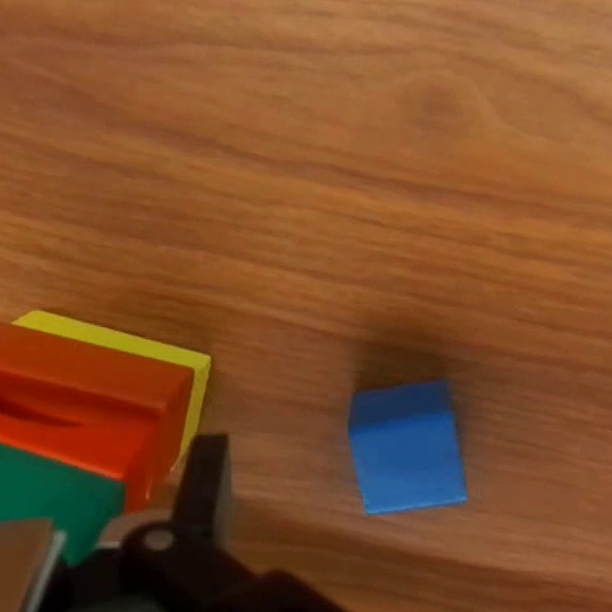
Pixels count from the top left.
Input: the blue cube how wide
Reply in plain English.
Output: roughly 3.0cm
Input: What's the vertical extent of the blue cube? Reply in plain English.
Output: Its top is 3.1cm up.
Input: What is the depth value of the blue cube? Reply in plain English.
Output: Looks like 21.9cm.
